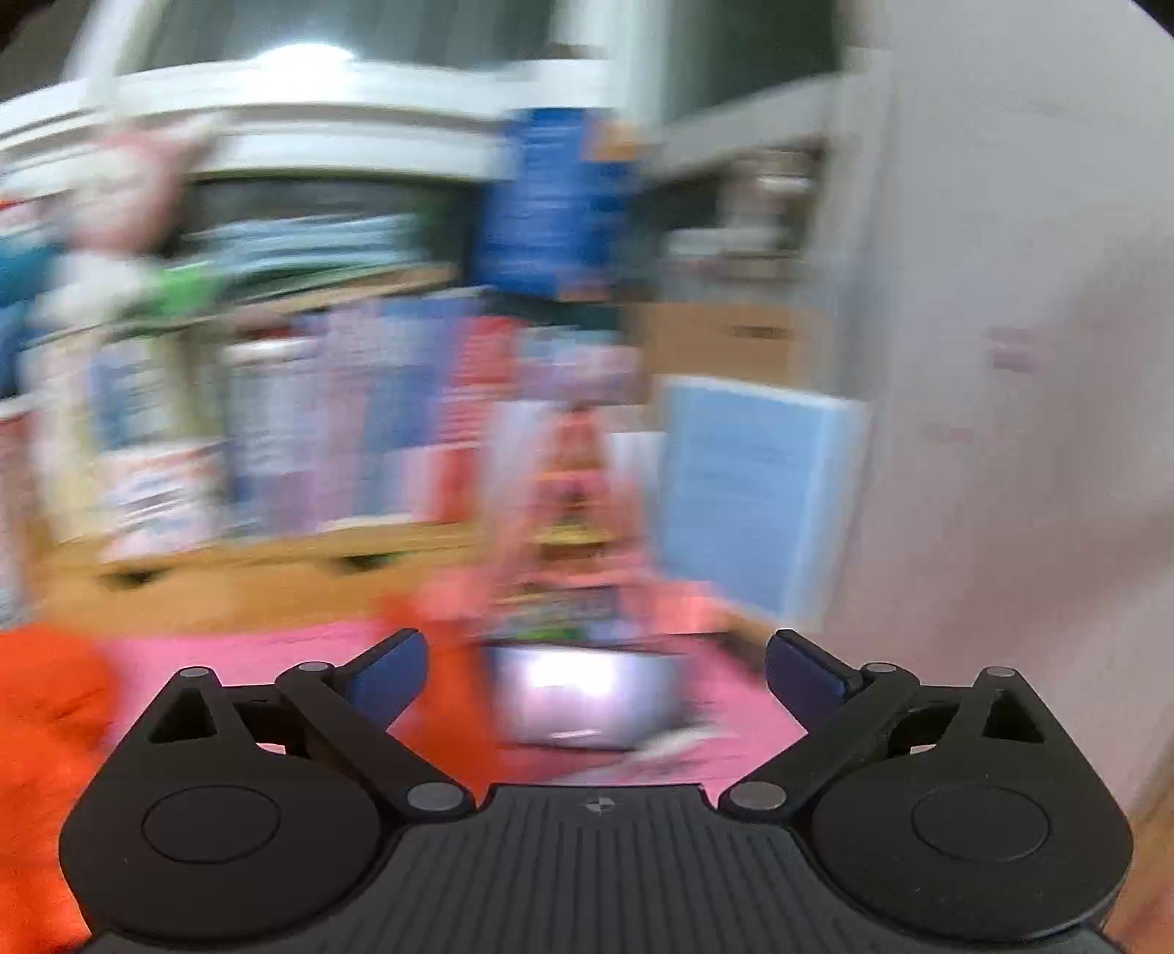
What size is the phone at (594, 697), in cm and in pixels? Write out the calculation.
Actual size ≈ 13.2 cm
Opposite edges: (495, 692), (686, 703)
Size in pixels = √((686 - 495)² + (703 - 692)²) = 191 px
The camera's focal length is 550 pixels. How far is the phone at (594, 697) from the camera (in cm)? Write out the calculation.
Distance = focal length × actual size / size in pixels = 550 × 13.2 / 191 = 38.0 cm
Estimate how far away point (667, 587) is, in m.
0.368
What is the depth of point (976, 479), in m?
0.295
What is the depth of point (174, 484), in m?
0.369
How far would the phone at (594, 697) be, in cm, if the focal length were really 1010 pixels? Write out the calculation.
Distance = focal length × actual size / size in pixels = 1010 × 13.2 / 191 = 69.8 cm
